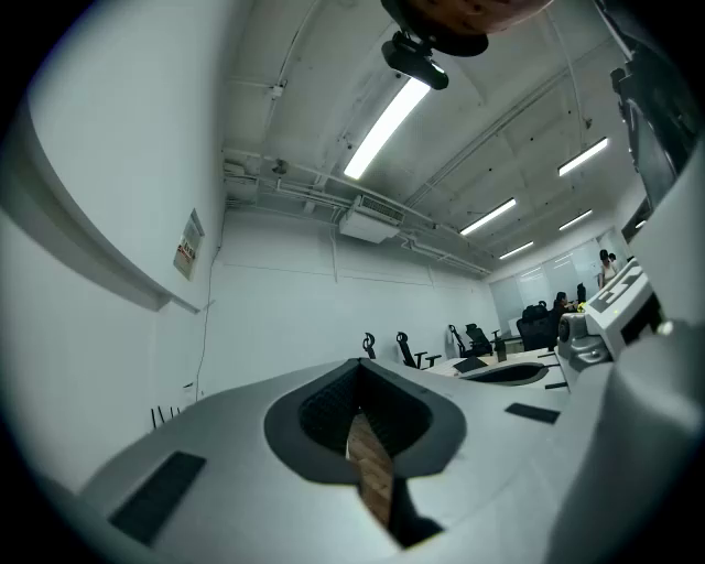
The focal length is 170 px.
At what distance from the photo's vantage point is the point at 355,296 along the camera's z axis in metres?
2.503

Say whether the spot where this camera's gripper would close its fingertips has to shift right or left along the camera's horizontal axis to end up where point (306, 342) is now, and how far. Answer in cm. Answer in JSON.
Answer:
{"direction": "left", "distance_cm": 61.2}

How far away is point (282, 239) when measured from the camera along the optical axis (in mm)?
2210

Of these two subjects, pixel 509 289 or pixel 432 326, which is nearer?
pixel 432 326

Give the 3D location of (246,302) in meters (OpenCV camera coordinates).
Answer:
(-1.285, 0.241, 1.745)

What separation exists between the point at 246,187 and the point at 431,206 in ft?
10.581

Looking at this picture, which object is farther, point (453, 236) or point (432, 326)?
point (453, 236)

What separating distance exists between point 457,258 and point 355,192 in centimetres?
283.5

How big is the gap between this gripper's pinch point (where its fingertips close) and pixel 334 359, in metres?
2.168

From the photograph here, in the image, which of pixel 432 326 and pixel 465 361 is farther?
pixel 432 326

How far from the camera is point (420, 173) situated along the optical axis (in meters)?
2.173

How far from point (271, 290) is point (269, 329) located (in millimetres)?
488

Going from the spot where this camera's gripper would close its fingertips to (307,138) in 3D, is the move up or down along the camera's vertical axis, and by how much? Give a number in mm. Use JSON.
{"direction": "up", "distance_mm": 1640}

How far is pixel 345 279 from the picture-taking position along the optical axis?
8.265 feet

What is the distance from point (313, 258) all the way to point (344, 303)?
2.619ft

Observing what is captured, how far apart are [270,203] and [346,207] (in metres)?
1.136

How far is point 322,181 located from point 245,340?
2146mm

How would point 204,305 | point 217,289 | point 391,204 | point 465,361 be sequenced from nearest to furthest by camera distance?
point 465,361 → point 204,305 → point 217,289 → point 391,204

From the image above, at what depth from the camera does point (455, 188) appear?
102.82 inches

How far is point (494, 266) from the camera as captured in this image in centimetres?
495.8

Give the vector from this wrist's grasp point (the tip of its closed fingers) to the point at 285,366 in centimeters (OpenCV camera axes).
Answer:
(-81.7, 92.9, 162.0)

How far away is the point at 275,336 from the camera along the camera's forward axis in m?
1.792

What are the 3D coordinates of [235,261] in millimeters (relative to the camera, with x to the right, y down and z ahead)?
(-1504, -255, 1808)

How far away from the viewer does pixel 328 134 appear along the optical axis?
1457mm

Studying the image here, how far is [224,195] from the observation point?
1.616 metres

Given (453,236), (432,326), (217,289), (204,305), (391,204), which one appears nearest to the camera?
(204,305)

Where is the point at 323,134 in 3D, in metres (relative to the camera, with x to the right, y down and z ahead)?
(-0.352, -1.608, 1.449)
